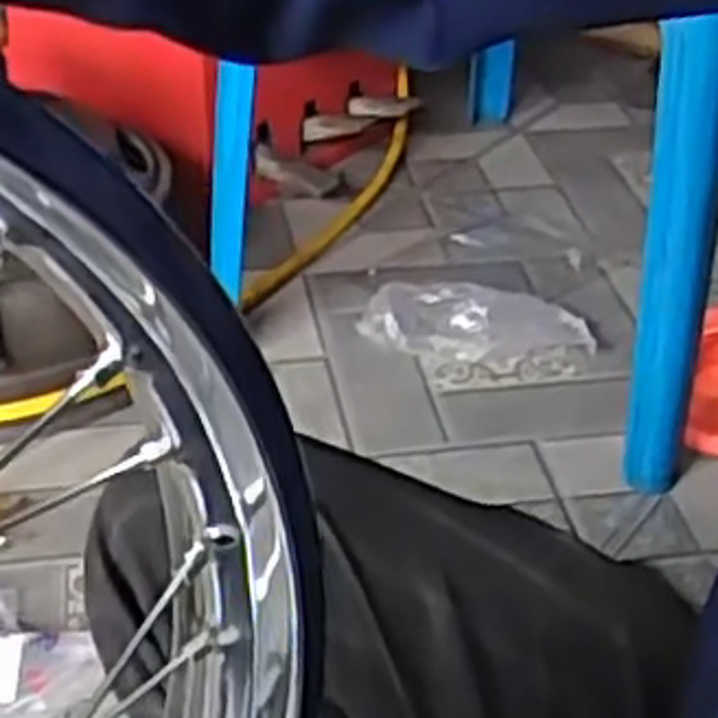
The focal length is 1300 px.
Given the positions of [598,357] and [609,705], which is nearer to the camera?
[609,705]

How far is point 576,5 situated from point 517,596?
28.4 cm

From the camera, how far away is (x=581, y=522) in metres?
1.137

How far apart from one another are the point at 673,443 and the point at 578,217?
0.432 metres

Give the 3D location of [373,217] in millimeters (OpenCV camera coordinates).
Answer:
(17, -163, 1520)

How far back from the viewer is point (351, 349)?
1.323 meters

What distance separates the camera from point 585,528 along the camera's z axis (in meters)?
1.134

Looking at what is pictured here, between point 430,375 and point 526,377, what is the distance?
0.100 m

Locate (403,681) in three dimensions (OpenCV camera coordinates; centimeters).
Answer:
(1.7, 12.6, 50.1)

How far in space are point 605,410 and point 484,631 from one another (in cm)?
77.7

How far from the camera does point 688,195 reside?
103.1cm

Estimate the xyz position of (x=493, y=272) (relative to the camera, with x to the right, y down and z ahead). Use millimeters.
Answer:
(158, -101, 1526)

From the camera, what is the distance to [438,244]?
151.7 cm

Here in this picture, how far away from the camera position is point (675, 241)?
1.059 m

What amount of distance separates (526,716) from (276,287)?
98.1cm

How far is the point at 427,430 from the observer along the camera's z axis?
4.073ft

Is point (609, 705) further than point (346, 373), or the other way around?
point (346, 373)

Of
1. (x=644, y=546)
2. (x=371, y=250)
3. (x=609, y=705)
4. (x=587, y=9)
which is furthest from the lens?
(x=371, y=250)

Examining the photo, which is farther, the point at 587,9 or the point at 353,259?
the point at 353,259

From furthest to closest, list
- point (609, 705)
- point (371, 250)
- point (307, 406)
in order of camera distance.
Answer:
point (371, 250) → point (307, 406) → point (609, 705)

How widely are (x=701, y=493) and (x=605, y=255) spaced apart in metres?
0.434

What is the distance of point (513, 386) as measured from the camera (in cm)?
131.3

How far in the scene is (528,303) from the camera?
134.8cm
